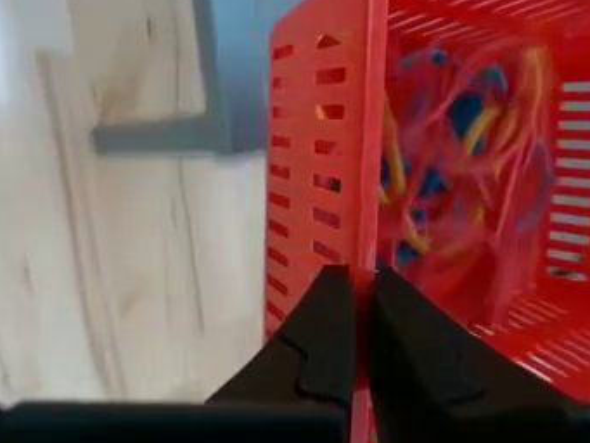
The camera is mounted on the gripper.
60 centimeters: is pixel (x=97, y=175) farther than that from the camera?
Nope
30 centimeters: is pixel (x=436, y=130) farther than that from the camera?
Nope
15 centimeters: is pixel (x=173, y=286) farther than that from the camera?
Yep
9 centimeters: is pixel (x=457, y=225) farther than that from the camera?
Yep
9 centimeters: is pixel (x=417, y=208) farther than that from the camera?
Yep
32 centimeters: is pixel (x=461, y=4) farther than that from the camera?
Nope
